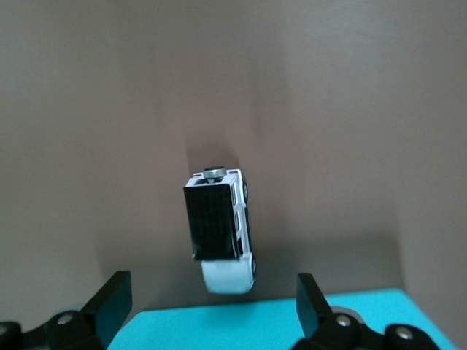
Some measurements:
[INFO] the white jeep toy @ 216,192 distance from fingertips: 6 cm
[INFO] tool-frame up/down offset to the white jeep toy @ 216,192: up by 4 cm
